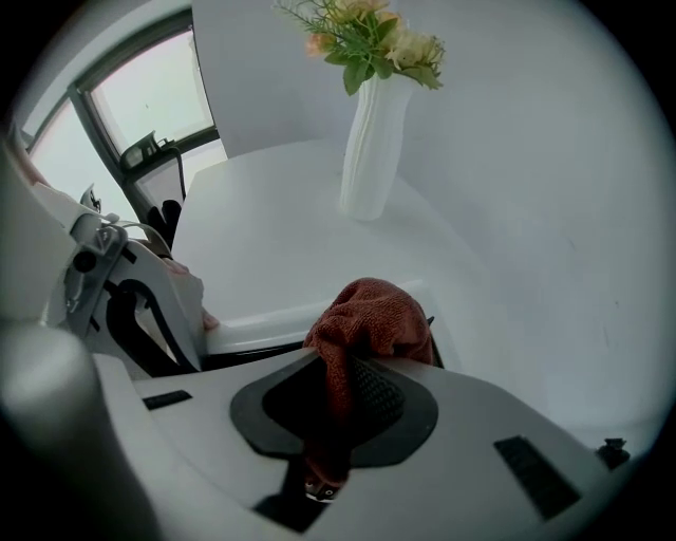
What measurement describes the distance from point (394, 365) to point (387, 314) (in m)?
0.034

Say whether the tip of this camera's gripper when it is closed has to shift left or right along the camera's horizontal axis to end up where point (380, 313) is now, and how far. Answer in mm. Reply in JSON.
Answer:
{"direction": "right", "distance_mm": 35}

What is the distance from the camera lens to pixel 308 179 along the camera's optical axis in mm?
343

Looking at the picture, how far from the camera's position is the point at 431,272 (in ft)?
0.936

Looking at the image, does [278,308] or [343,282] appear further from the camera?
[343,282]

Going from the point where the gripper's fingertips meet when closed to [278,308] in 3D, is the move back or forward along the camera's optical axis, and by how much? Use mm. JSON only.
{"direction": "forward", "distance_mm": 101}

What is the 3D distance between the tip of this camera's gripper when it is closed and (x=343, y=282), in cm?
13.9

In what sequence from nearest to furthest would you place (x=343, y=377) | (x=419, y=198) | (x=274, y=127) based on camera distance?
(x=343, y=377) < (x=419, y=198) < (x=274, y=127)

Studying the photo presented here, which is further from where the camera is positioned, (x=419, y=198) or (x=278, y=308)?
(x=419, y=198)

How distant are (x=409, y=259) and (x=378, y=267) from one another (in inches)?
2.76

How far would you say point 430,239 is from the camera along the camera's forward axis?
321 mm

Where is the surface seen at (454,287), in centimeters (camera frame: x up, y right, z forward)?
(-3.9, 23.9, 28.5)

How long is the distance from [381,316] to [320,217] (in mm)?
243

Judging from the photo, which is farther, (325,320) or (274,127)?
(274,127)

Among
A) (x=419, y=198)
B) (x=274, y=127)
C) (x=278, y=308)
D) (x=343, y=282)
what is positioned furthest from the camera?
(x=274, y=127)

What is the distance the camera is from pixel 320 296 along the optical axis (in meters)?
0.225

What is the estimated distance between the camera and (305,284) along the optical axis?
23.0 cm

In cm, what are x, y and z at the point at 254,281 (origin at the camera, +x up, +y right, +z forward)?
(-1.9, -12.6, 22.1)

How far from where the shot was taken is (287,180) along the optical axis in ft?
1.091

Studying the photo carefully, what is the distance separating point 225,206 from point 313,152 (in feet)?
0.960

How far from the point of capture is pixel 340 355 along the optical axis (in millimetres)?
93

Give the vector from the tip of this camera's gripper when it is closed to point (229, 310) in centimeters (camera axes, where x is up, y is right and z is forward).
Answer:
(-0.5, -14.5, 8.7)

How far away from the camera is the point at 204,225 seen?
9.95 inches

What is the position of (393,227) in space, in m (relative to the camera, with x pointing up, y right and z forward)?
(0.085, 0.113, 0.313)

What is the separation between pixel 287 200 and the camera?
0.999 ft

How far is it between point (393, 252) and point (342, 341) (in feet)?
0.742

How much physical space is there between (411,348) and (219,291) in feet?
0.833
